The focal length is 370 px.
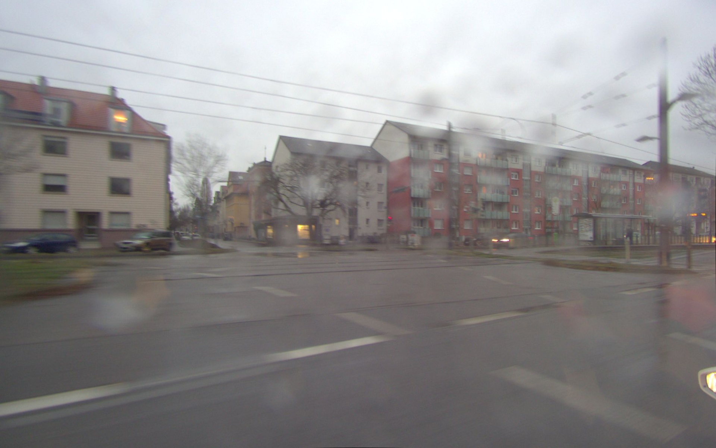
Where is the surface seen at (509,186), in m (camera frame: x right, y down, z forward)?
(24.31, -6.34, 60.14)

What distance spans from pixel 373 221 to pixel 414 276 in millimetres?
44285

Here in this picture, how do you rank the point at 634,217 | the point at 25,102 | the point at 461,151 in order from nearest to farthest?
1. the point at 25,102
2. the point at 634,217
3. the point at 461,151

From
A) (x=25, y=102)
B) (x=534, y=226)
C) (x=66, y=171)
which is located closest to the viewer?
(x=25, y=102)

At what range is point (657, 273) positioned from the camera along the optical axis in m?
12.0

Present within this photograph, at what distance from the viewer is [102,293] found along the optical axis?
7.19 meters

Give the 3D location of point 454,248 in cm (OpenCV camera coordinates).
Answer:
(550, 126, 2155)

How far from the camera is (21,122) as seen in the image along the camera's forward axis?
7.32m

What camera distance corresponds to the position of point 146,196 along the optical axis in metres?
34.0

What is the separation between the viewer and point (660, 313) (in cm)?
661

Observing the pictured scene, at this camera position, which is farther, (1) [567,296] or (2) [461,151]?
(2) [461,151]

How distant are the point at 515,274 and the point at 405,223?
131 ft

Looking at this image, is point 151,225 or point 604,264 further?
point 151,225

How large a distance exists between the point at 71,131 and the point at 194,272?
99.6ft

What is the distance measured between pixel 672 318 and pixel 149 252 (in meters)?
25.4

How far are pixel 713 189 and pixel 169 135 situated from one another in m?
57.8

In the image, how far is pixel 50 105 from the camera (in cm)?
751

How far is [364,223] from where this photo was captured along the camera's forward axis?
53874 millimetres

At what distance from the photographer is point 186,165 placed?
25.5 meters

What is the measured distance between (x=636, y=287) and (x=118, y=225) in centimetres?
3741

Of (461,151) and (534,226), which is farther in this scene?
(534,226)

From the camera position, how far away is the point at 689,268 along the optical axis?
519 inches

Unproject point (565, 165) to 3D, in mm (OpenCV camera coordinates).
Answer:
(37506, -10677, 67247)
